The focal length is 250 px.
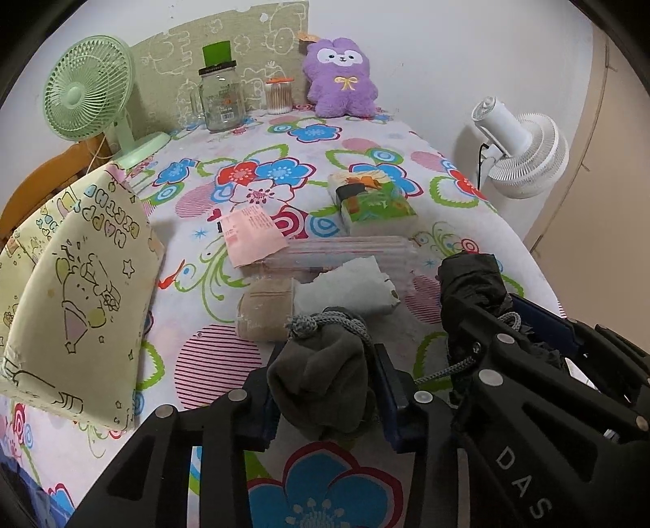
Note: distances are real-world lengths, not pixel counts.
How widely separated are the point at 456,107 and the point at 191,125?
70.2cm

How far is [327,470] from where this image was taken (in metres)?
0.098

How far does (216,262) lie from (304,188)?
114 millimetres

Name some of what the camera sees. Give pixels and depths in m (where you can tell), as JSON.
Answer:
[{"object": "purple plush bunny", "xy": [341, 77], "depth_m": 0.343}, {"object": "tissue pack", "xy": [374, 203], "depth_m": 0.177}, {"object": "beige roll", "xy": [264, 309], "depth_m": 0.136}, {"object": "yellow gift bag", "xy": [81, 293]}, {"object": "grey drawstring pouch", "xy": [321, 382], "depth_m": 0.076}, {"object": "glass jar", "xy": [222, 98]}]

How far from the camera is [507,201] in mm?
820

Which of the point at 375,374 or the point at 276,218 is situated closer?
the point at 375,374

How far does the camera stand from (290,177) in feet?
0.815

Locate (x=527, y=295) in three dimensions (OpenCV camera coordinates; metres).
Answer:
(0.164, 0.010, 0.157)

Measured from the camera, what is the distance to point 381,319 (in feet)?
0.488

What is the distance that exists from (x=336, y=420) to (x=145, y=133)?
2.355 ft

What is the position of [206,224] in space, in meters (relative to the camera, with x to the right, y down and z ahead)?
(-0.111, -0.055, 0.206)

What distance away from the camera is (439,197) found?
0.230 meters

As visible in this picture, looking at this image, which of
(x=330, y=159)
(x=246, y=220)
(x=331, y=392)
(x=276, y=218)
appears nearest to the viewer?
(x=331, y=392)

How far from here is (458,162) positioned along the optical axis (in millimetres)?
661

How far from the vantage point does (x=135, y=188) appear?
0.272 m

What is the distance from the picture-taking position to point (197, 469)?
0.092 metres

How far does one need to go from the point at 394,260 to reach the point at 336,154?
0.203 metres
